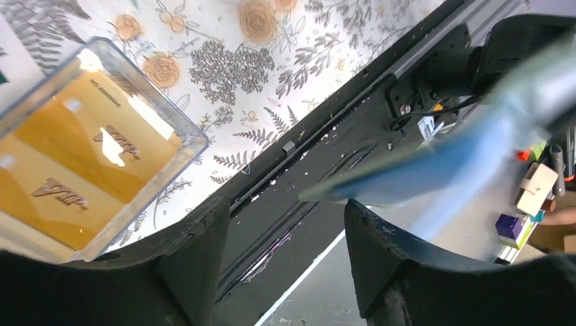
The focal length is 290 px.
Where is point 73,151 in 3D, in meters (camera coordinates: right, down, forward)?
(-0.157, -0.010, 0.209)

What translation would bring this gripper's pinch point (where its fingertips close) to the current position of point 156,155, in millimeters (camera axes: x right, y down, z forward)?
(-108, -28, 91)

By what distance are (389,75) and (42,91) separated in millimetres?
365

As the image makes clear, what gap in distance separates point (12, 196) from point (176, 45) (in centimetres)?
16.3

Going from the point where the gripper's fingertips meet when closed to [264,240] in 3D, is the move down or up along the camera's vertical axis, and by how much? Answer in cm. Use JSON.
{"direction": "down", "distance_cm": 6.4}

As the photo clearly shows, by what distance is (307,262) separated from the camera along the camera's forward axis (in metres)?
0.357

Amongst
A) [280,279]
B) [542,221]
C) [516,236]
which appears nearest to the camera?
[280,279]

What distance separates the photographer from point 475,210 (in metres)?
0.555

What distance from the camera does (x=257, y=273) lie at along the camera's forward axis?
12.63 inches

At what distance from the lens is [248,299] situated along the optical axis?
321 millimetres

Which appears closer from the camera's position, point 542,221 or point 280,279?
point 280,279

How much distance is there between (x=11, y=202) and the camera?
19.6cm

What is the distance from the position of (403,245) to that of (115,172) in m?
0.220

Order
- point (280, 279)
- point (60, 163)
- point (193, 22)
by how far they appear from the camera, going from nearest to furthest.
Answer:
point (60, 163)
point (193, 22)
point (280, 279)

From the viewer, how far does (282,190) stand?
327mm

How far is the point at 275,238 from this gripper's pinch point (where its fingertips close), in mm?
191

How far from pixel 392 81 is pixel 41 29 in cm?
36.1

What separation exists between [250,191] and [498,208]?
56.5 centimetres

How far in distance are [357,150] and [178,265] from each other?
0.322 metres

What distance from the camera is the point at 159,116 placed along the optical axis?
9.44 inches

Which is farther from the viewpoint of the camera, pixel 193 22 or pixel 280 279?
pixel 280 279

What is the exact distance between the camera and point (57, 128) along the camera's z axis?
0.663 ft

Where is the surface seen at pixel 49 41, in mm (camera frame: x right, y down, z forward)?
(-172, -89, 207)

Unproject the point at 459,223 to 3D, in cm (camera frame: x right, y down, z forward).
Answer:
(31.2, 10.4, 53.1)

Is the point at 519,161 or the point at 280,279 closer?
the point at 280,279

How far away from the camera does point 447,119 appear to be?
1.548 feet

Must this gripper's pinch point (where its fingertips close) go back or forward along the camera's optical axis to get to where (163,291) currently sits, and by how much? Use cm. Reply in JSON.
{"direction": "back", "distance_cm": 7.8}
